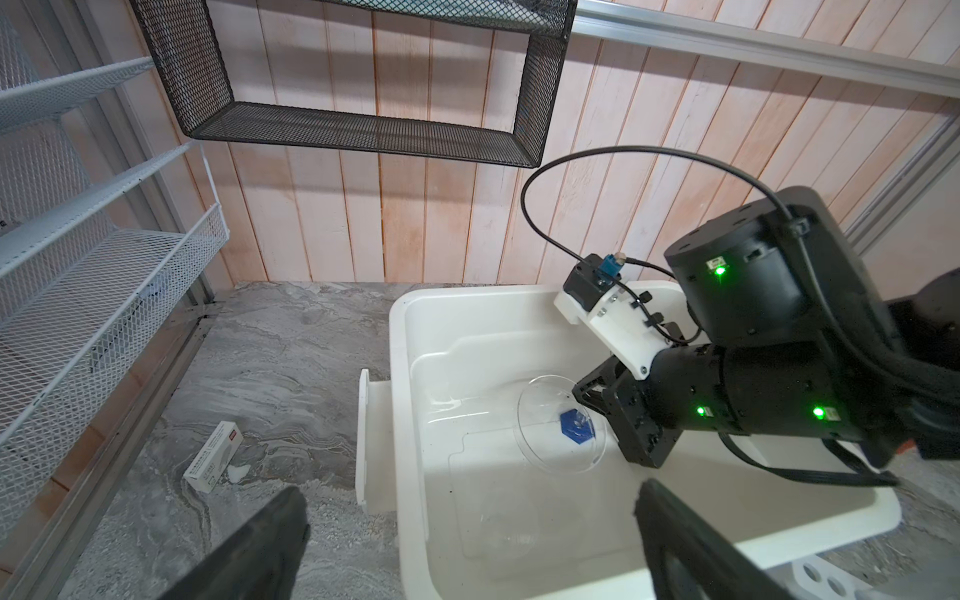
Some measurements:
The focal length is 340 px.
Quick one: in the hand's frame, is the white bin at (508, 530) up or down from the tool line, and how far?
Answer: Down by 24.8 cm
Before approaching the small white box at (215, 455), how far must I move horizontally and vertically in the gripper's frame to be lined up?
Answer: Left by 24.6 cm, down by 17.8 cm
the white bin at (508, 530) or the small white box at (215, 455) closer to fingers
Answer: The white bin
